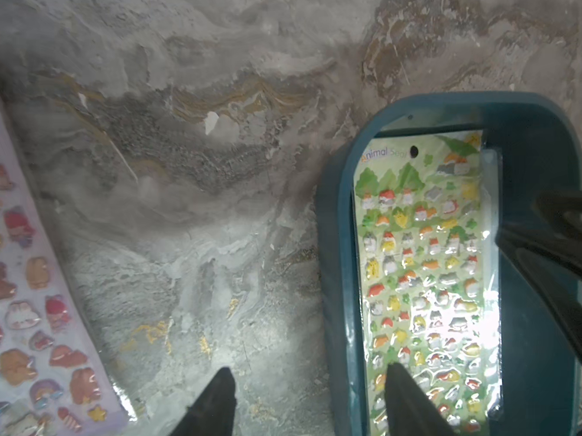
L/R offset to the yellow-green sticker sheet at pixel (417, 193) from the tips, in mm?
71 mm to the right
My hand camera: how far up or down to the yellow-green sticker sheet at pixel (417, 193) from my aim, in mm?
12 mm up
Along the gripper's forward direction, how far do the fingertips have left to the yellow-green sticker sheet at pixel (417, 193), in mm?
114 mm
